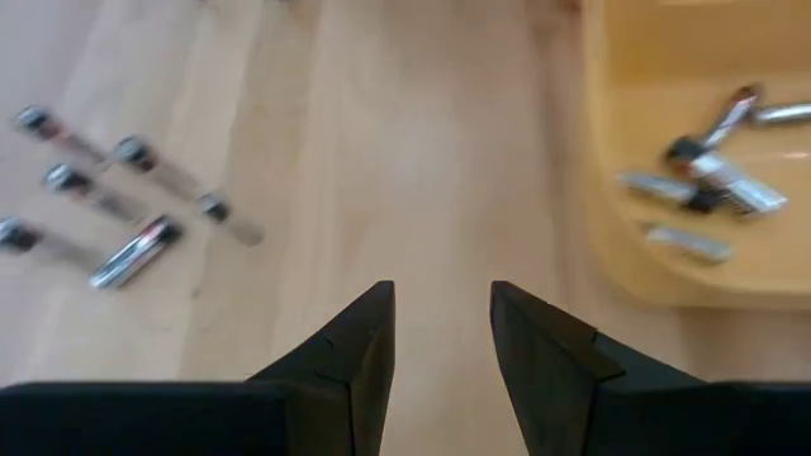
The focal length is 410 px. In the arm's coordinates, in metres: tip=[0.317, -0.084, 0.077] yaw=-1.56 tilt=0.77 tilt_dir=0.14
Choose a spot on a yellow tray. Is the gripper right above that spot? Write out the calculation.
Yellow tray: at (677, 51)
Spot straight below the gripper: (455, 351)
Gap right in the picture ≈ 0.116 m
Gap up in the picture ≈ 0.136 m
Picture right, in the arm's axes = (cos(yaw), sin(yaw)) = (cos(-1.56), sin(-1.56)) = (0.011, -1.000)
Picture up, in the arm's axes = (-sin(yaw), cos(yaw)) = (1.000, 0.011)
Move = gap right · picture right + gap up · picture up = 0.116 · (0.011, -1.000) + 0.136 · (1.000, 0.011) = (0.137, -0.115) m
Goal = tip + move = (0.317, -0.084) + (0.137, -0.115) = (0.454, -0.199) m
Distance to move = √(0.137² + (-0.115)²) = 0.179 m
Lined up (within 0.02 m)? 0.179 ≥ 0.02, so no
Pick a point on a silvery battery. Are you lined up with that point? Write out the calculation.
Silvery battery: at (161, 233)
Spot straight below the gripper: (455, 351)
Gap right in the picture ≈ -0.161 m
Gap up in the picture ≈ 0.066 m
Picture right, in the arm's axes = (cos(yaw), sin(yaw)) = (cos(-1.56), sin(-1.56)) = (0.011, -1.000)
Picture up, in the arm's axes = (-sin(yaw), cos(yaw)) = (1.000, 0.011)
Move = gap right · picture right + gap up · picture up = -0.161 · (0.011, -1.000) + 0.066 · (1.000, 0.011) = (0.064, 0.162) m
Goal = tip + move = (0.317, -0.084) + (0.064, 0.162) = (0.381, 0.078) m
Distance to move = √(0.064² + 0.162²) = 0.174 m
Lined up (within 0.02 m)? 0.174 ≥ 0.02, so no
